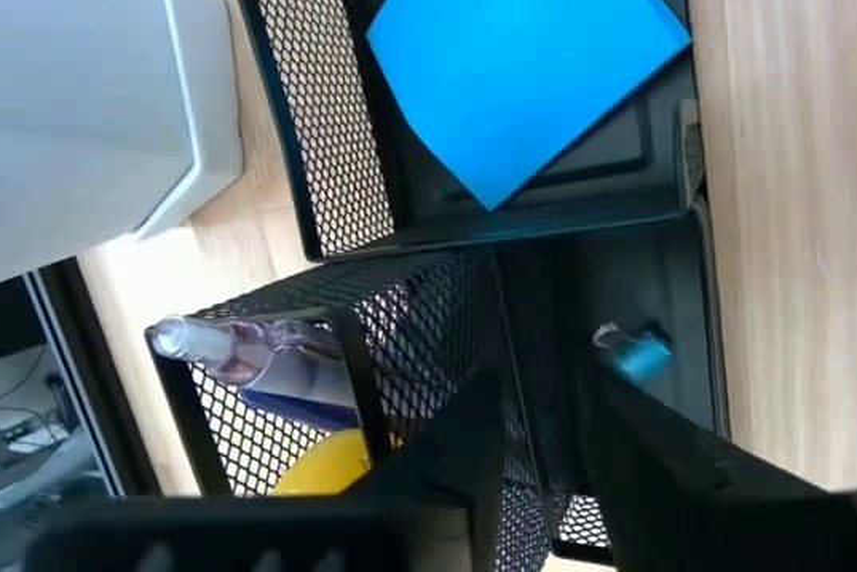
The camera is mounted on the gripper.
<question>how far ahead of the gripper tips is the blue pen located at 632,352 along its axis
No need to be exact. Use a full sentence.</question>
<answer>To be level with the blue pen located at 632,352, the gripper must still advance 5 centimeters.</answer>
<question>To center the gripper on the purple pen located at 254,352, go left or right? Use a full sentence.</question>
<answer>The side of the gripper that the purple pen located at 254,352 is on is the left.</answer>
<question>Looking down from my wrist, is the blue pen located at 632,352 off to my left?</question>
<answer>nope</answer>
